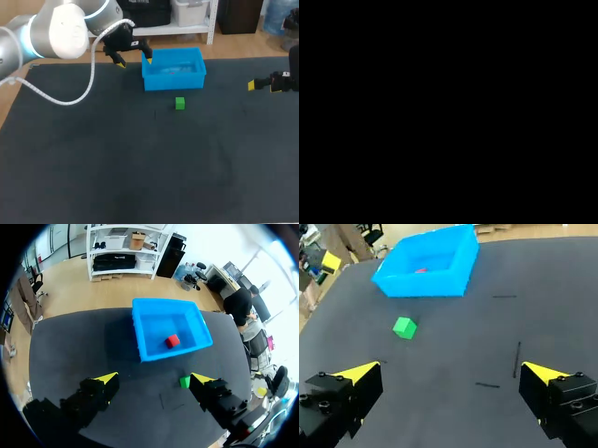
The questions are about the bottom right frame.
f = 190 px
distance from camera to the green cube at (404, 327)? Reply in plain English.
36 cm, roughly.
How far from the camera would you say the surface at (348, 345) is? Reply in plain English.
45 cm from the camera.
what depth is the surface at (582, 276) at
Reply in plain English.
It's 28 cm away.
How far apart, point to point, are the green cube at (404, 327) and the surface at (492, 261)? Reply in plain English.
The distance is about 24 cm.
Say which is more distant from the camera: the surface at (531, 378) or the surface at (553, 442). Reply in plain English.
The surface at (553, 442), by depth.
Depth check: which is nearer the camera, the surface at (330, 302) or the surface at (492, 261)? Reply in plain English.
The surface at (492, 261) is the nearer one.
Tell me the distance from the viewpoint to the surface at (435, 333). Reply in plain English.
About 36 cm from the camera.
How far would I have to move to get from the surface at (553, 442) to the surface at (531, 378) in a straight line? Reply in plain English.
Just about 17 cm.
